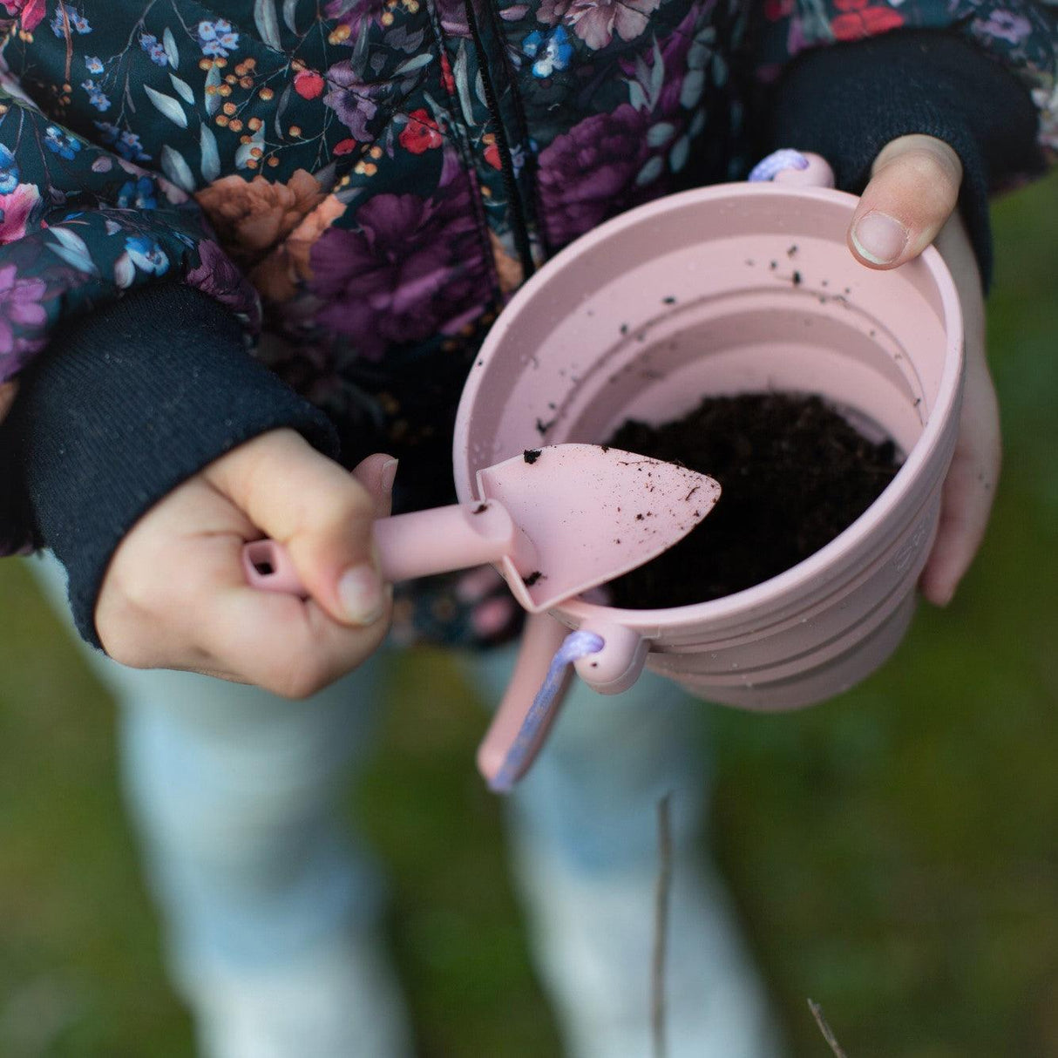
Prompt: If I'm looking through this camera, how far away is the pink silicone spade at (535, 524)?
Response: 42.0 cm

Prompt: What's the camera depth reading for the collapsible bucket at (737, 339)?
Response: 49.4 cm

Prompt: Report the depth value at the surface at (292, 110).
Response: 44.4 cm

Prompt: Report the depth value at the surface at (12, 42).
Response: 43.5 cm

